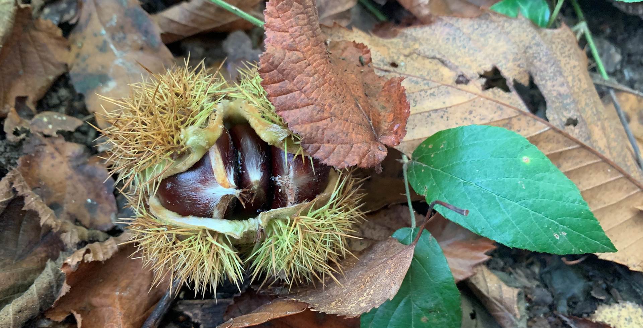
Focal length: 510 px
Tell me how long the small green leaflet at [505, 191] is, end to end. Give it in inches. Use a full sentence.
The longest side of the small green leaflet at [505, 191] is approximately 2.6 inches.
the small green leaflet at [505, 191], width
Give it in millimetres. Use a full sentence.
From the image, the width of the small green leaflet at [505, 191] is estimated at 32 millimetres.
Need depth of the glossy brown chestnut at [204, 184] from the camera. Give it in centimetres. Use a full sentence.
Relative to the camera, the glossy brown chestnut at [204, 184] sits at a depth of 15.1 centimetres.
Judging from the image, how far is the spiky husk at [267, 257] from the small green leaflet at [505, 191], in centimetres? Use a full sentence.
Taking depth into account, the spiky husk at [267, 257] and the small green leaflet at [505, 191] are 7.5 centimetres apart.
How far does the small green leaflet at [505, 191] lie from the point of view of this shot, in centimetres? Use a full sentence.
The z-distance from the camera to the small green leaflet at [505, 191] is 15.4 centimetres.
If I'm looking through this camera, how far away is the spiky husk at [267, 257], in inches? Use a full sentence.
Along the camera's viewing axis, the spiky husk at [267, 257] is 6.3 inches out.
